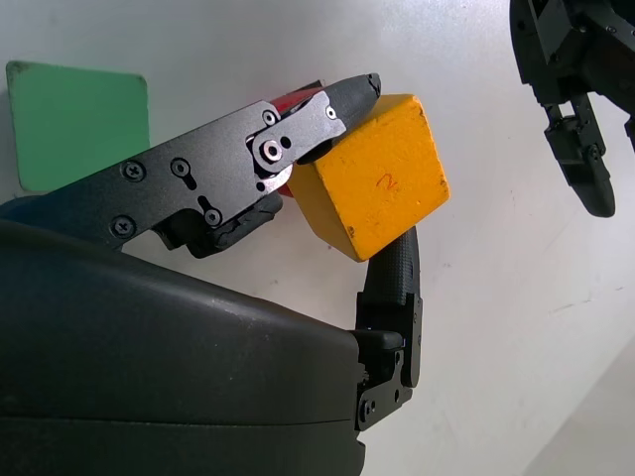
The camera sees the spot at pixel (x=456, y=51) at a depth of 31.1 cm.
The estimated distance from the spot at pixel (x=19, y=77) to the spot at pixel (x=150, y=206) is 10.9 cm.
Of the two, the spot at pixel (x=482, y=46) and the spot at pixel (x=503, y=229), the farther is the spot at pixel (x=503, y=229).
